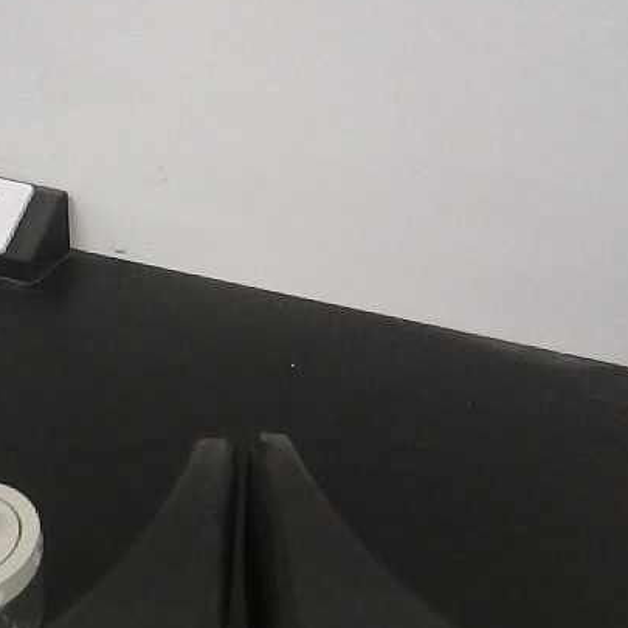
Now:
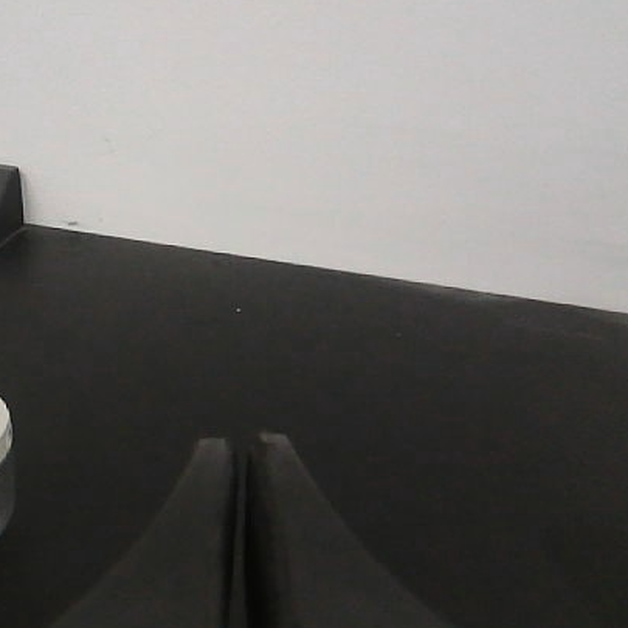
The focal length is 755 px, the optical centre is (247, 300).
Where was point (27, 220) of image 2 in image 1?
[73, 246]
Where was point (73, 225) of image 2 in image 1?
[121, 253]
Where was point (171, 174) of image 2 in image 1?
[227, 207]
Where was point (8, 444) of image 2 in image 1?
[37, 561]
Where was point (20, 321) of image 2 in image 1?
[61, 370]
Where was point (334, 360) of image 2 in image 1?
[396, 434]
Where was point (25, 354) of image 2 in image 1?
[64, 412]
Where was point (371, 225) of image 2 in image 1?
[441, 274]
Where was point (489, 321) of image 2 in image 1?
[568, 391]
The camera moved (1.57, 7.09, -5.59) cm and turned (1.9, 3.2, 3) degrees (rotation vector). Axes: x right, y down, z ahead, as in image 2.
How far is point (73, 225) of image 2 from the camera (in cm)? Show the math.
Match in image 1: (121, 253)
Lens distortion: small
Without the rotation = (121, 253) rotated by (-1.9, -3.2, -3) degrees = (76, 286)
Parallax in y = 286 - 225 = 61 px
Pixels from centre = 286 - 300 = -14 px
Depth = (focal length * move down - pixels from centre * move ahead) / parallax = (755 * 7.09 - (-14) * (-5.59)) / 61 = (5352.95 - 78.26) / 61 = 5274.69 / 61 = 86.5 cm
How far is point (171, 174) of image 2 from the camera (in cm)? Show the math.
Match in image 1: (227, 207)
Lens distortion: small
Without the rotation = (227, 207) rotated by (-1.9, -3.2, -3) degrees = (181, 234)
Parallax in y = 234 - 174 = 60 px
Pixels from centre = 234 - 300 = -66 px
Depth = (focal length * move down - pixels from centre * move ahead) / parallax = (755 * 7.09 - (-66) * (-5.59)) / 60 = (5352.95 - 368.94) / 60 = 4984.01 / 60 = 83.1 cm
